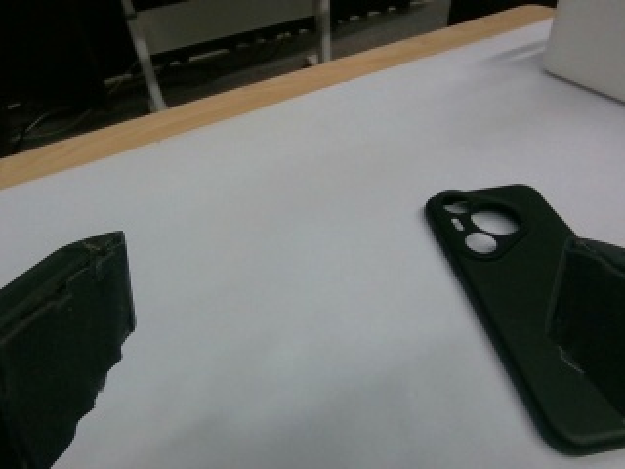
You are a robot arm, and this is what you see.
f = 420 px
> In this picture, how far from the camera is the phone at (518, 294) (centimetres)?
Its depth is about 22.2 centimetres.
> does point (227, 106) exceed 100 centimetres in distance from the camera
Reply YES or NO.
NO
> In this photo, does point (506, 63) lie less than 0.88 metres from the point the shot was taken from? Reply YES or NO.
YES
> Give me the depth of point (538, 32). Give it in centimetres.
Its depth is about 50.8 centimetres.
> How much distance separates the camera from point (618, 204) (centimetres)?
I'd estimate 28.3 centimetres.
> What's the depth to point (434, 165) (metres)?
It's 0.323 metres away.
